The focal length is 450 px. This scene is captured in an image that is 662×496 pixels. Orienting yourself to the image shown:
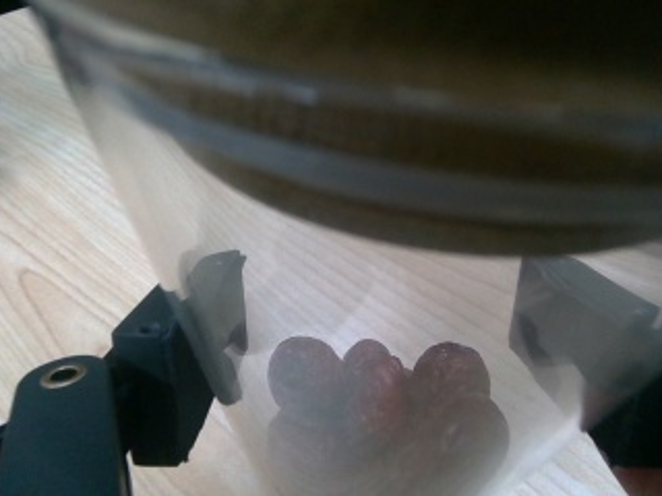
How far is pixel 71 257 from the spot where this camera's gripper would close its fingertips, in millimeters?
154

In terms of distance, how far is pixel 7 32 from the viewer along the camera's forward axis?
0.343 metres

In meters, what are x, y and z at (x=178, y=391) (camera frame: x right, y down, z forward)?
(-0.025, 0.024, 0.074)

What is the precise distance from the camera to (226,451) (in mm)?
148

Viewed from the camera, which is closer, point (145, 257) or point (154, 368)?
point (154, 368)

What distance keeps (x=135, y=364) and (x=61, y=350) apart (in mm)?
123

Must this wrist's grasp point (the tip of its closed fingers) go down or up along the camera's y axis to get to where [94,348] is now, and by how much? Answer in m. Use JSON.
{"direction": "down", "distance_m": 0.030}

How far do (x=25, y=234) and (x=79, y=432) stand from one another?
0.191 metres

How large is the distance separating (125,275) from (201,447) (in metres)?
0.083

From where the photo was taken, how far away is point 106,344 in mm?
173

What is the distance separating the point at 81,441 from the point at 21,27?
408mm

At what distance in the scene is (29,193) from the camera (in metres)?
0.228

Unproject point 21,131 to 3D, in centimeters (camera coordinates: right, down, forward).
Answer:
(-17.9, -6.8, 26.3)

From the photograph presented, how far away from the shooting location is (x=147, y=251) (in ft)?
0.662

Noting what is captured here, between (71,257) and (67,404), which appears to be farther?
(71,257)

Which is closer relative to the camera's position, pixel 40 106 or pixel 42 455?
pixel 42 455

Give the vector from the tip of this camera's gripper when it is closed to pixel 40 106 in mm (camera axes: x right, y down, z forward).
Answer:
(-191, -96, 168)

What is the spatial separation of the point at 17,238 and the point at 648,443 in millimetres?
241

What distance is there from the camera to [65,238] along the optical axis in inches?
8.18

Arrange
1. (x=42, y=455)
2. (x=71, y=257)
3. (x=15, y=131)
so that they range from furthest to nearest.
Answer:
(x=15, y=131), (x=71, y=257), (x=42, y=455)

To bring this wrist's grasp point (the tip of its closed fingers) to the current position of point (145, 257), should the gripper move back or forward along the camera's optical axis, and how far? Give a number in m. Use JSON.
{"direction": "forward", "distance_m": 0.088}

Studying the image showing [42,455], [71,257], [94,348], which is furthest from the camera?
[71,257]

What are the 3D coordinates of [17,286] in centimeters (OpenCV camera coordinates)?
(-13.2, 1.6, 19.1)

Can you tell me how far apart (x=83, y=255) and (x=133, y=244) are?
21 mm

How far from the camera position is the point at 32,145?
0.834 ft

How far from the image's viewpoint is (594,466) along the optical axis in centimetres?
13.9

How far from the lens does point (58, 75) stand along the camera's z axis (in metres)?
0.304
